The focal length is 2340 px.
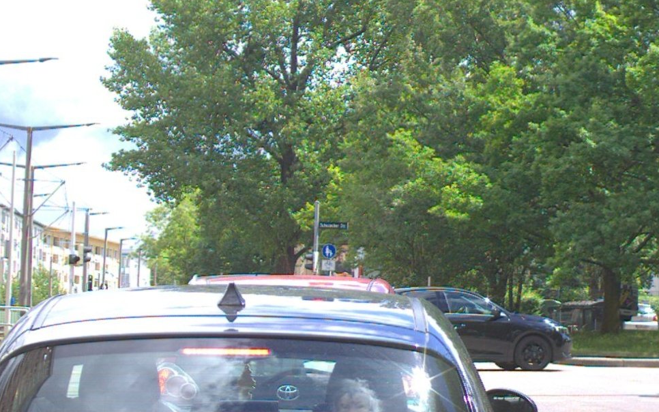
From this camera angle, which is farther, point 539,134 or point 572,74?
point 539,134

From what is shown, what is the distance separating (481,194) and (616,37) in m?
6.29

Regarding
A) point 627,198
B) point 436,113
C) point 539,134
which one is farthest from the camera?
point 436,113

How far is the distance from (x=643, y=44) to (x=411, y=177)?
472 inches

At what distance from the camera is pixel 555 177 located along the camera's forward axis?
6266 centimetres

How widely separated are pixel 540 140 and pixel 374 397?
189 ft

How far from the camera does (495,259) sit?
68.7 metres

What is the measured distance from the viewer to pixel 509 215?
221 feet

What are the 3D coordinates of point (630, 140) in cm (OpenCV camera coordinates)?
(719, -155, 5583)

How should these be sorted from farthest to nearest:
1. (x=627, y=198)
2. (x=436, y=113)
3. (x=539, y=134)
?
(x=436, y=113)
(x=539, y=134)
(x=627, y=198)

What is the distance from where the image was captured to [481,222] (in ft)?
219

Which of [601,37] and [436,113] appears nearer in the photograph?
[601,37]

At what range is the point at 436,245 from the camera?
237 ft

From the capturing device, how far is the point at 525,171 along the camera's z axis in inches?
2560

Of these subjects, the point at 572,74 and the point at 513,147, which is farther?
the point at 513,147

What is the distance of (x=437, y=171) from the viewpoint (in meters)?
65.1

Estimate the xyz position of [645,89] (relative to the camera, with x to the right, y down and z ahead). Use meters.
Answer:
(7.93, -2.91, 58.79)

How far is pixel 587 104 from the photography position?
5914cm

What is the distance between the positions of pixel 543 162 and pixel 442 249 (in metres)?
7.97

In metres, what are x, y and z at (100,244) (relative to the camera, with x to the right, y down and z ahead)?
(-6.50, 1.10, 66.46)

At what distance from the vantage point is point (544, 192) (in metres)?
64.8

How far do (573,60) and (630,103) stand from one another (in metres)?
14.2

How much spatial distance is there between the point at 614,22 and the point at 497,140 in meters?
7.76
